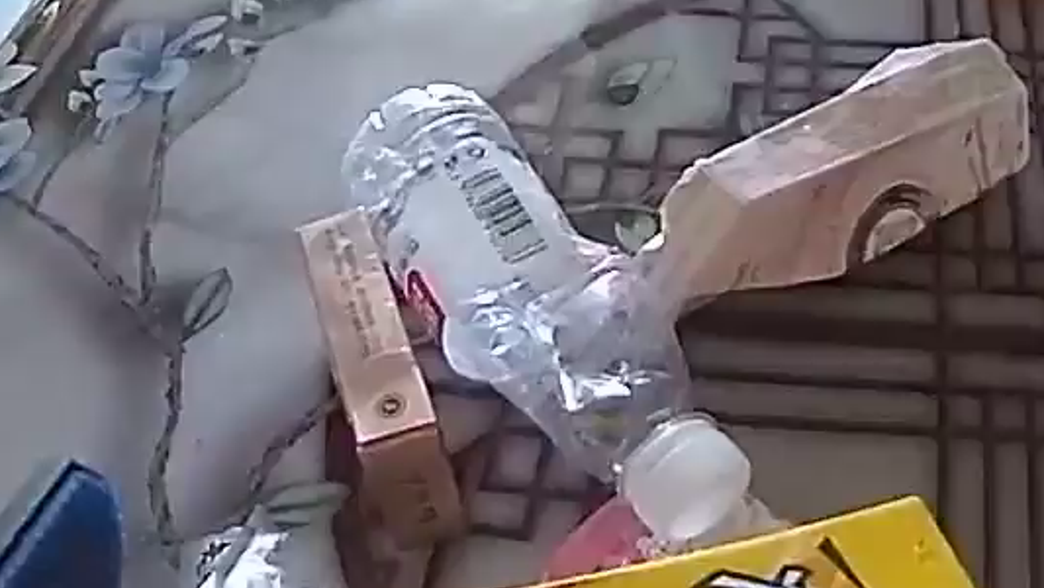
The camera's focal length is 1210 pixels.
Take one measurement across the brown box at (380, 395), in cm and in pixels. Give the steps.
True span ≈ 10.2 cm
Opposite edges: (326, 220), (426, 544)
Apparent span = √((426 − 326)² + (544 − 220)²) = 339 px
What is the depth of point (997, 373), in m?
0.369
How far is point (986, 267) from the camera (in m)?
0.402
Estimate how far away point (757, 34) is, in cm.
50.2
